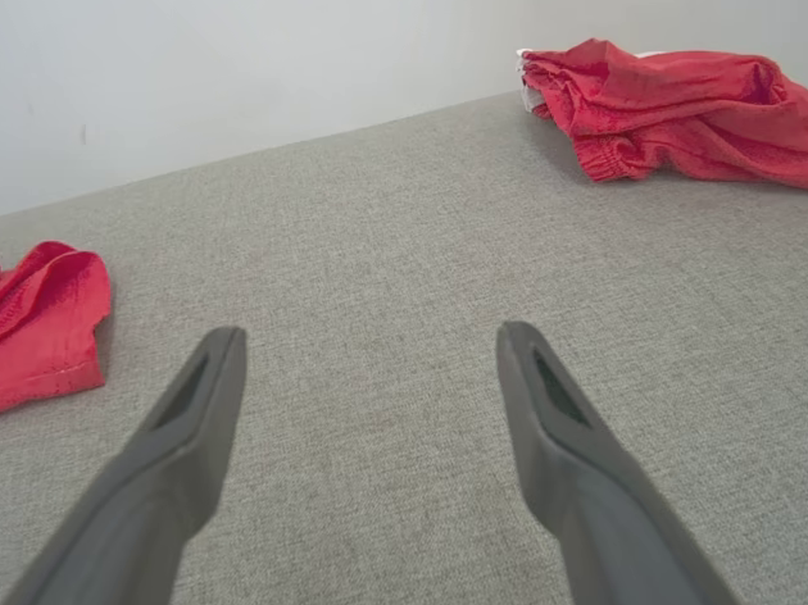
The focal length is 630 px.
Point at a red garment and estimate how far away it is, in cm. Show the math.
Location: (703, 113)
Opposite edges: (703, 178), (710, 51)
Apparent size = √((710 − 703)² + (178 − 51)²) = 127 px
True size ≈ 6.0 cm
Distance = focal length × true size ÷ apparent size = 630 × 6.0 ÷ 127 = 29.8 cm
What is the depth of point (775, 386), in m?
0.208
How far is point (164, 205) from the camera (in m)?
0.383
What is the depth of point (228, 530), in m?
0.192
